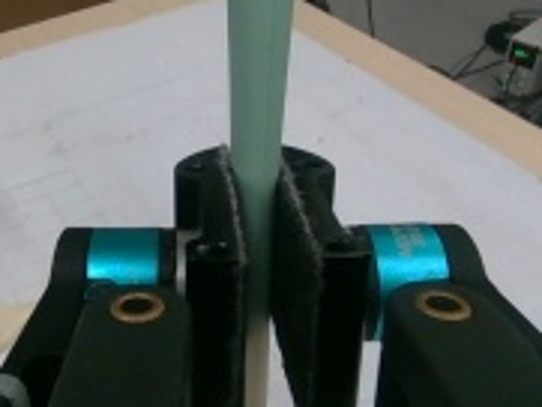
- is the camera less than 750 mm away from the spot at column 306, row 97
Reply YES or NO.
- YES
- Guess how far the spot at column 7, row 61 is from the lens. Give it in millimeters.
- Estimated at 590 mm.
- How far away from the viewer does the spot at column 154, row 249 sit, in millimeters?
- Maybe 84 mm.
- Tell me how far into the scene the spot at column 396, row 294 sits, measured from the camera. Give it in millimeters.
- The depth is 73 mm.
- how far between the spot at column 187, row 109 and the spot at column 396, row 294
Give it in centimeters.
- Estimated: 46.4 cm.
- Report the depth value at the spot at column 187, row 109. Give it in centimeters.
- Close to 52.1 cm.
